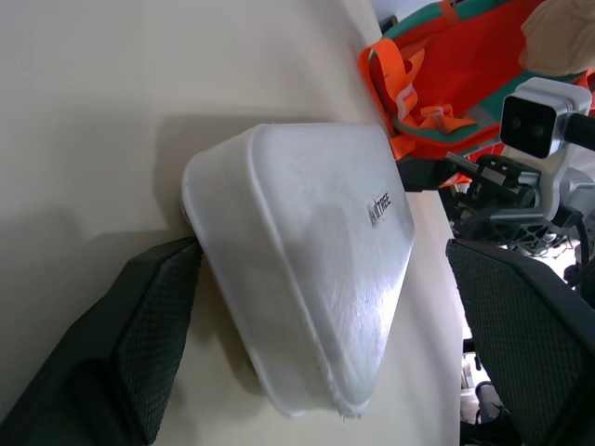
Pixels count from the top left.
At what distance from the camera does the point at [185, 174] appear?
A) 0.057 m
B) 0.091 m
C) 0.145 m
B)
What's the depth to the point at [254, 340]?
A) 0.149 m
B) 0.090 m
B)
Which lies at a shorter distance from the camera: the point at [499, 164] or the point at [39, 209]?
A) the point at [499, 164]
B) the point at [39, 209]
B)
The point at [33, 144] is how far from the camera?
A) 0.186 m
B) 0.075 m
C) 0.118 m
B)
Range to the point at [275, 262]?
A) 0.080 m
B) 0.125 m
A)
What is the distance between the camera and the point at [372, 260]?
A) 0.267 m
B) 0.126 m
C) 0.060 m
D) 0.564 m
B)
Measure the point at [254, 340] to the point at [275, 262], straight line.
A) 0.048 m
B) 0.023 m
B)
